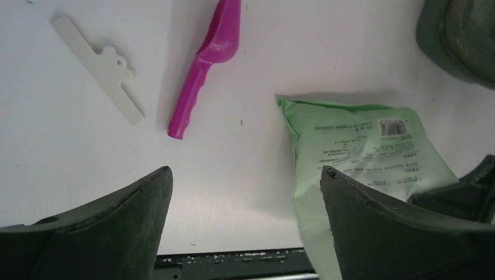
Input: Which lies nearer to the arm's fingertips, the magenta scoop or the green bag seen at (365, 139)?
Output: The magenta scoop.
